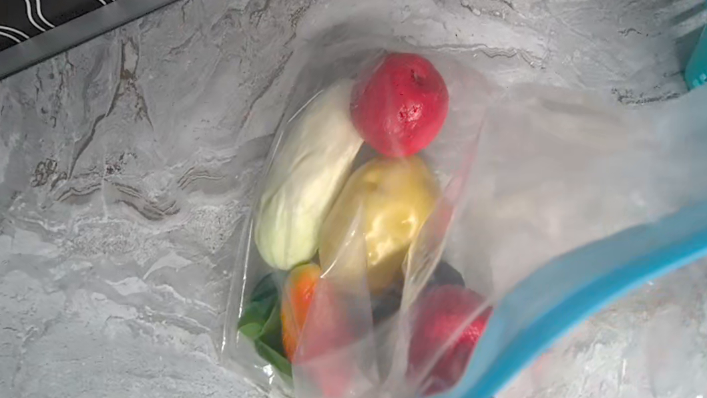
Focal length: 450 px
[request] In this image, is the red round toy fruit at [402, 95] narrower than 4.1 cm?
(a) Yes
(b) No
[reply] b
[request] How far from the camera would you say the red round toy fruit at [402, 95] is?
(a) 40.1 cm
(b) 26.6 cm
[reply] b
